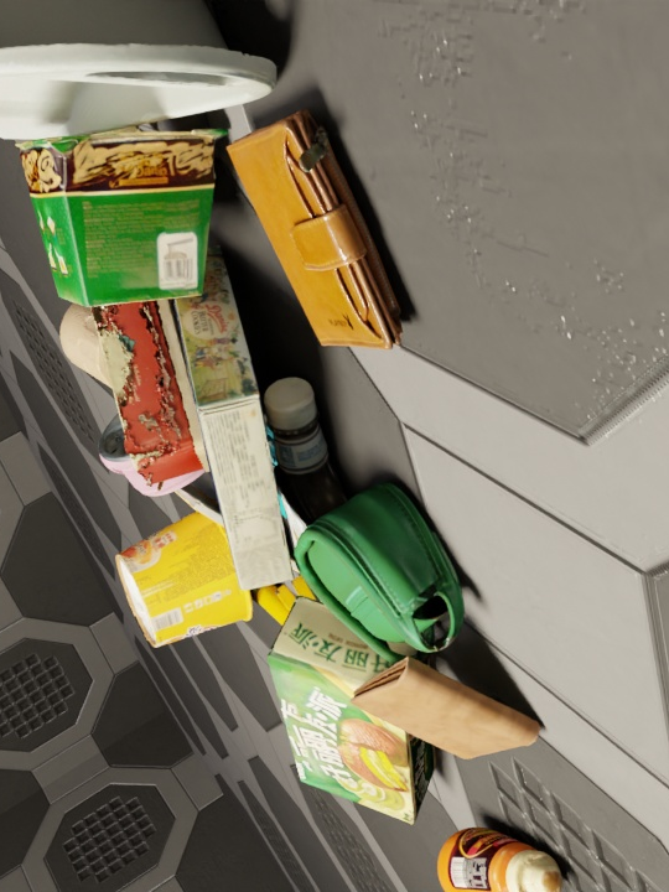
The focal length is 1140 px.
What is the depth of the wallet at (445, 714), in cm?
79.0
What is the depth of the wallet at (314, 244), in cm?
62.3
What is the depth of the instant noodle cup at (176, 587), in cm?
122.5
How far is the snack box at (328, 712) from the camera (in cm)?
95.5
